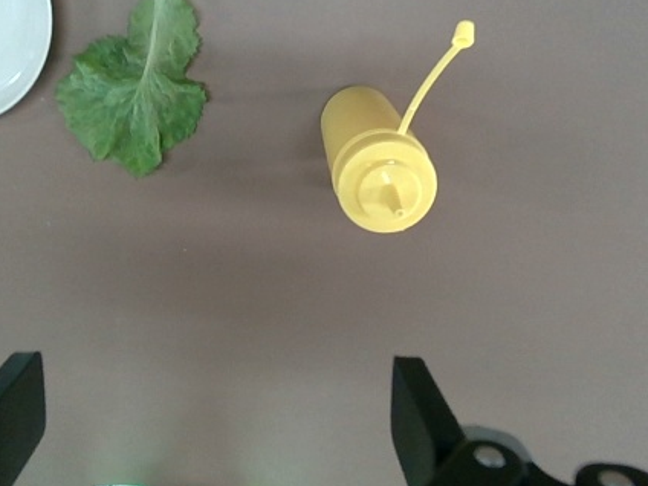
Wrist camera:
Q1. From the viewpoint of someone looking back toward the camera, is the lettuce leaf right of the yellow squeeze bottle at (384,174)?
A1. Yes

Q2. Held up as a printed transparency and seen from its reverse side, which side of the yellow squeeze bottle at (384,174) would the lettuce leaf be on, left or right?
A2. Right

